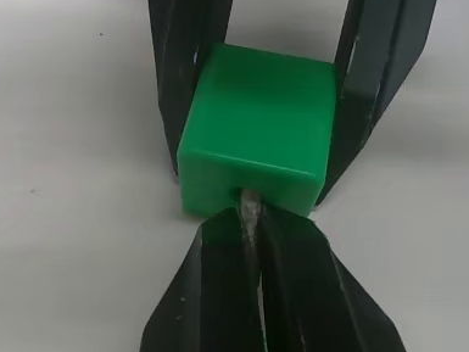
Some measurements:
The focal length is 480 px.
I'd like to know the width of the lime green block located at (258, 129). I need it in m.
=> 0.027 m.
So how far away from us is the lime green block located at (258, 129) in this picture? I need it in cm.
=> 9.2 cm.
